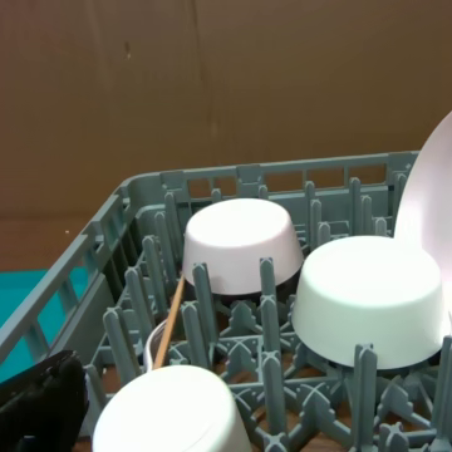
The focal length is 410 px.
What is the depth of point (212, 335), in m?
0.344
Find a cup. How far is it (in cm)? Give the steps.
Location: (162, 408)
Edges: (104, 408), (237, 408)
Size in the image = 237 - 104 = 133 px
True size ≈ 5.5 cm
Distance from the camera = focal length · true size / size in the image = 410 · 5.5 / 133 = 17.0 cm
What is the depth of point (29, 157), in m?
0.632
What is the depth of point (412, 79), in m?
0.536
